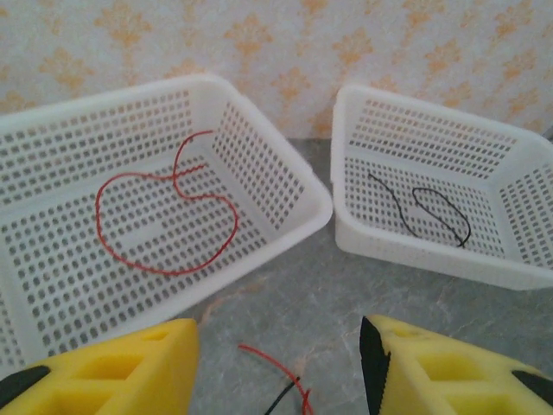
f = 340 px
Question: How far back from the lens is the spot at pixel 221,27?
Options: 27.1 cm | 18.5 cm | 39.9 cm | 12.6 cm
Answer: 39.9 cm

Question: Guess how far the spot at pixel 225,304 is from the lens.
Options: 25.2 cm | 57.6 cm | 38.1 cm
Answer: 38.1 cm

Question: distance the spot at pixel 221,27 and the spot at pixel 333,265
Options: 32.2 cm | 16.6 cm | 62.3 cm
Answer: 32.2 cm

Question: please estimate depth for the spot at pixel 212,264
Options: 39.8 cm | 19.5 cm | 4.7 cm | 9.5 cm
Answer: 39.8 cm

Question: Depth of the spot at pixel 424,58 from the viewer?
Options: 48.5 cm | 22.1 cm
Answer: 48.5 cm

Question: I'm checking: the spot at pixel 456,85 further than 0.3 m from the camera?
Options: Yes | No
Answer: Yes

